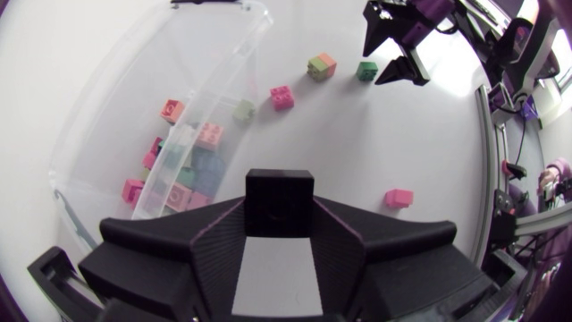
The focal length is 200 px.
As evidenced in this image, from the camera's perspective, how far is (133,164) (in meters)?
0.256

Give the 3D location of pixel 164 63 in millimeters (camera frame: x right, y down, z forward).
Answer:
(-175, -127, 258)

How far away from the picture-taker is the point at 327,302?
6.1 cm

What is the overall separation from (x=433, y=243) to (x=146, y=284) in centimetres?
7.1

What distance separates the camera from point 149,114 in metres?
0.268

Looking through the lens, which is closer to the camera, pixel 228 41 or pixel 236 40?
pixel 236 40

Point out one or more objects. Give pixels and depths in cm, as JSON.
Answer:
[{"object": "black duplo brick", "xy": [279, 205], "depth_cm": 9.9}, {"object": "container", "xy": [134, 116], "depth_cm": 24.1}]

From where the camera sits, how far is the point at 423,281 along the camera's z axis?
0.095 ft

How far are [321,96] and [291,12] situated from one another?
0.263 meters

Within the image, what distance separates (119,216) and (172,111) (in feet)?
0.575

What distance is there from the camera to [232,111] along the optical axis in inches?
8.54

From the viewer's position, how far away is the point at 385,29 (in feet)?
0.654

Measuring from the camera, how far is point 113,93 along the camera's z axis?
192 millimetres

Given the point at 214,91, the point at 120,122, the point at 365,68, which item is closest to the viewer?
the point at 214,91

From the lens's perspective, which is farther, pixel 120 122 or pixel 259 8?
pixel 120 122

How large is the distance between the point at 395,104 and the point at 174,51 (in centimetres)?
38.6

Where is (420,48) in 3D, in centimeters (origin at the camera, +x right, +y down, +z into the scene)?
(35.7, -24.3, 37.1)

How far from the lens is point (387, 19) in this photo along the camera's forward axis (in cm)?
18.5
